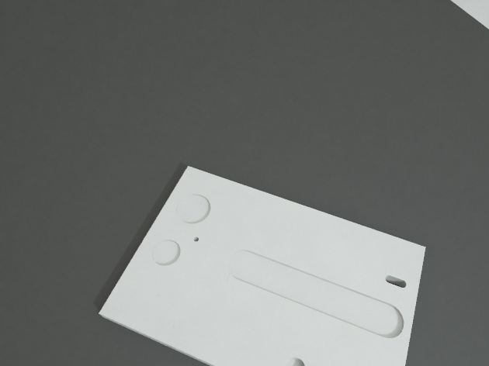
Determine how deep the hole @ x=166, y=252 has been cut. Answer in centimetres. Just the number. 0.3
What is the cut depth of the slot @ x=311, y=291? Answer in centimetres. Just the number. 0.3
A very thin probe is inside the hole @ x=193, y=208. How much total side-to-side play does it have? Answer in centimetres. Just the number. 2.9
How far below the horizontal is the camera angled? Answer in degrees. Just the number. 57
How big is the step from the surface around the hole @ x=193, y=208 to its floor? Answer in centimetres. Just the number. 0.3
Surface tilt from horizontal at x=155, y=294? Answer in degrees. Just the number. 0
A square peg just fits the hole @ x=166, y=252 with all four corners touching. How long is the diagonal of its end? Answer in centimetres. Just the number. 2.2
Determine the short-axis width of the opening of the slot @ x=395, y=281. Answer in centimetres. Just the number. 0.6
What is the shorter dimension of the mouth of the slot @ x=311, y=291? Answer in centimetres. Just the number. 2.5
